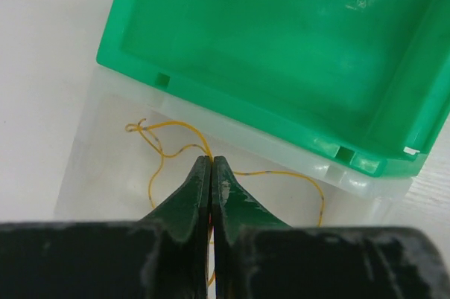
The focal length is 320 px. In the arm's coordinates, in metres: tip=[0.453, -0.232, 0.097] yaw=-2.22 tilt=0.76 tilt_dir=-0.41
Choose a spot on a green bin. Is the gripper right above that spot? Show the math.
Green bin: pixel (319, 38)
Spot straight below the gripper: (239, 131)
Gap right in the image: about 0.053 m
Gap up in the image: about 0.063 m
Image right, in the arm's axes = (cos(yaw), sin(yaw)) = (cos(-2.22), sin(-2.22)) = (-0.605, -0.797)
Image up, in the arm's axes = (-sin(yaw), cos(yaw)) = (0.797, -0.605)
Move = gap right * image right + gap up * image up = 0.053 * (-0.605, -0.797) + 0.063 * (0.797, -0.605) = (0.018, -0.080) m
Goal = tip + move = (0.453, -0.232) + (0.018, -0.080) = (0.471, -0.312) m
Distance to move = sqrt(0.018^2 + (-0.080)^2) = 0.082 m
Lined up (within 0.02 m)? 0.082 >= 0.02, so no
